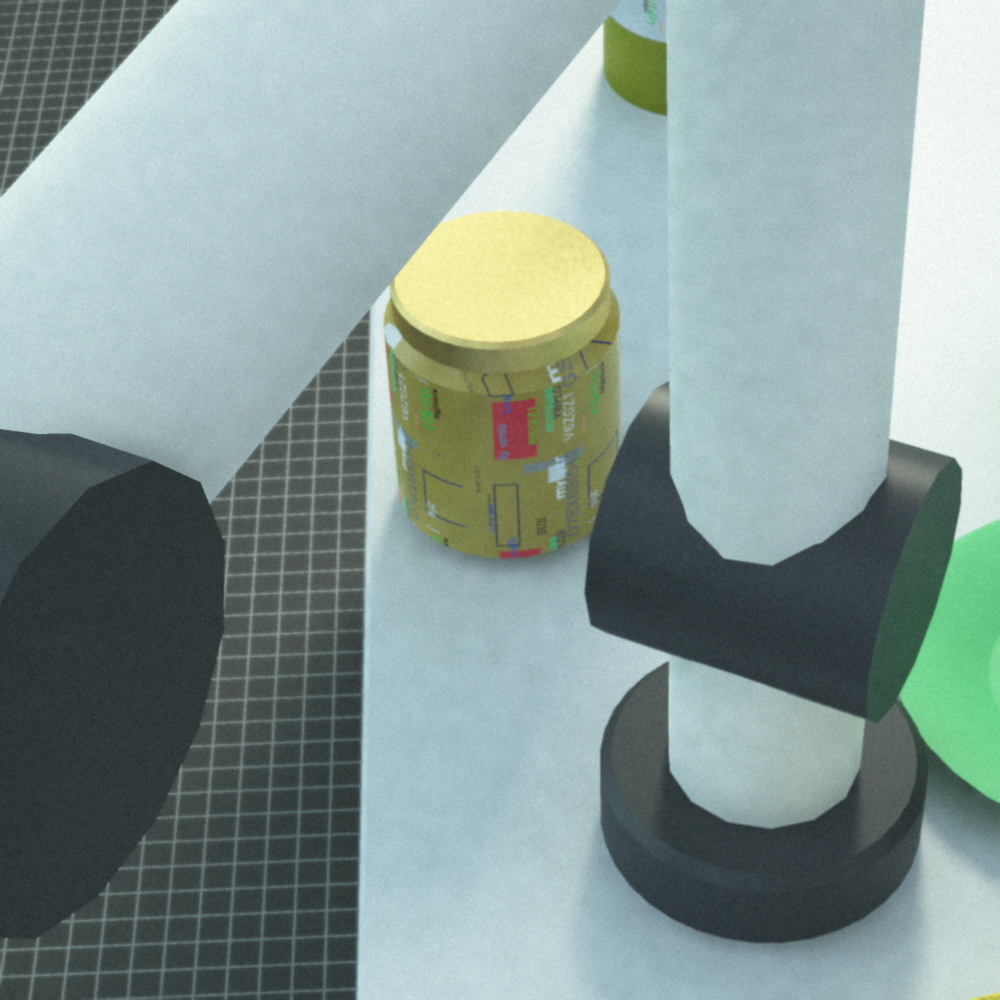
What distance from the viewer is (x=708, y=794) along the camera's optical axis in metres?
0.782

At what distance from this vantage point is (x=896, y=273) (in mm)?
641

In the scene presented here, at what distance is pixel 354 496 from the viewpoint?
2.011 m

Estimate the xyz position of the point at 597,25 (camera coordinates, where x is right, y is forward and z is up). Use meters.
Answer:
(0.019, 0.469, 0.092)

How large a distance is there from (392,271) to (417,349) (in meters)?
0.422

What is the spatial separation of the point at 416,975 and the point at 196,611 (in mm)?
388

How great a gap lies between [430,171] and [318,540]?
1.546 metres

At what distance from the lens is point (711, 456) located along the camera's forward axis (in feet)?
2.226

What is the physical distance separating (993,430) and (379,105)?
58.3 cm

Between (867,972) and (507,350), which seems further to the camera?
(507,350)

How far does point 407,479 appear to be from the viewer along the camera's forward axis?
0.918m

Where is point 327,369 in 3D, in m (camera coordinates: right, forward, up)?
(-0.151, 2.130, 0.115)

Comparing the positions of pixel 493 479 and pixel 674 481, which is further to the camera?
pixel 493 479

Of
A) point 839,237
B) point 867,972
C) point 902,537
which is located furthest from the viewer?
point 867,972

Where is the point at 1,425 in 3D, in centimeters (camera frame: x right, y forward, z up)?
(-8.1, 39.7, 1.2)

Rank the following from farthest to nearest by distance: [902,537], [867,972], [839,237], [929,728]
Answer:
[929,728]
[867,972]
[902,537]
[839,237]

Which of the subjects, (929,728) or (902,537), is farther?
(929,728)

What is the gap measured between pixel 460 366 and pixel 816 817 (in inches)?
8.02

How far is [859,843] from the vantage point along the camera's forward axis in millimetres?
776

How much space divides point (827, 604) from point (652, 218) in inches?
16.31

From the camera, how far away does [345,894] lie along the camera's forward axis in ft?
5.627

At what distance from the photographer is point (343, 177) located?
0.424m

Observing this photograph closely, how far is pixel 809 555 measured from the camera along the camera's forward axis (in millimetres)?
694
